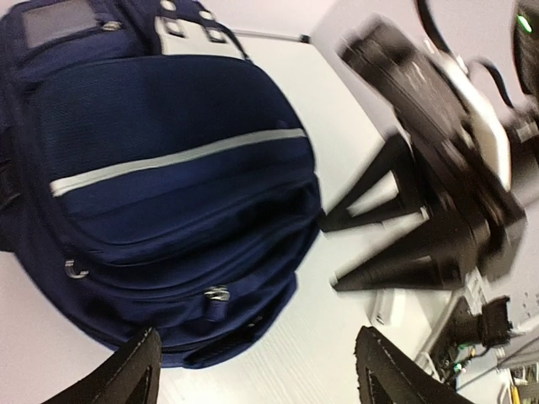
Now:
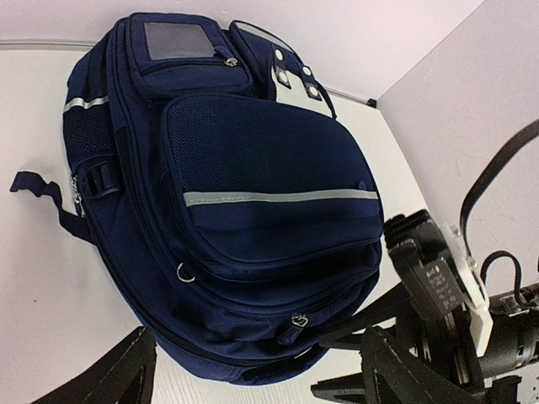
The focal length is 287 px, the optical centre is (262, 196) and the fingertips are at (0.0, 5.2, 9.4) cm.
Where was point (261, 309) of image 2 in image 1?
[169, 291]
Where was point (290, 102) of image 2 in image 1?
[185, 51]
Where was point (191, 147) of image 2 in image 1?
[60, 130]
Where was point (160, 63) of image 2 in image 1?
[35, 50]
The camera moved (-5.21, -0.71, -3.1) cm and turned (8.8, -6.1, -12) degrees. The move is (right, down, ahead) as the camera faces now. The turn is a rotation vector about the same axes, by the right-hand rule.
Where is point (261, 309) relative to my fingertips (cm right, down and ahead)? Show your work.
Same point in image 1: (169, 291)
Lens distortion: too large to triangulate
Depth by eye: about 18.7 cm
Right of the camera: about 0.0 cm
Down from the camera: about 7.8 cm
From the fingertips = (right, down, depth) - fingertips = (0.0, 7.8, 18.7) - (0.0, 5.2, 9.4) = (0.0, 2.6, 9.3) cm
Between the fingers? no
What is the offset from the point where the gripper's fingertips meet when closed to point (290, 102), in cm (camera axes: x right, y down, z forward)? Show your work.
Same point in image 1: (185, 51)
Lens distortion: too large to triangulate
Depth by eye: about 29.1 cm
Right of the camera: about 3.0 cm
Down from the camera: about -10.0 cm
From the fingertips = (right, down, depth) - fingertips = (3.0, -10.0, 29.1) - (0.0, 5.2, 9.4) = (3.0, -15.2, 19.7) cm
Between the fingers? no
